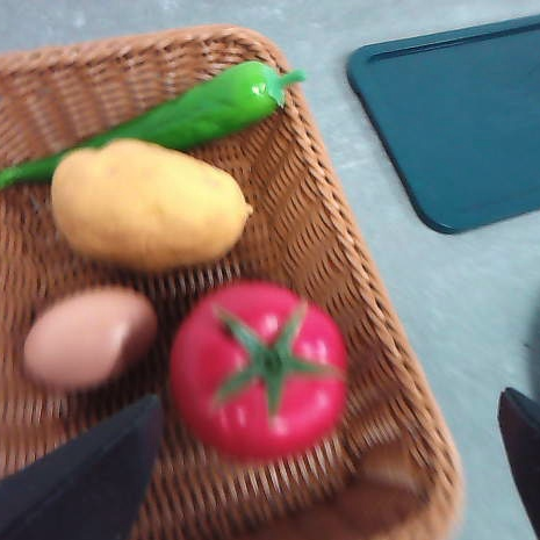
**Question:** Check whether the width of the egg at (90, 335) is under 9 cm.
**Answer:** Yes.

**Question:** Can you estimate how far the tomato at (257, 367) is from the potato at (148, 206)?
**Answer:** 9.8 cm.

**Question:** What's the distance to the egg at (90, 335) from the camera position?
**Answer:** 24.4 cm.

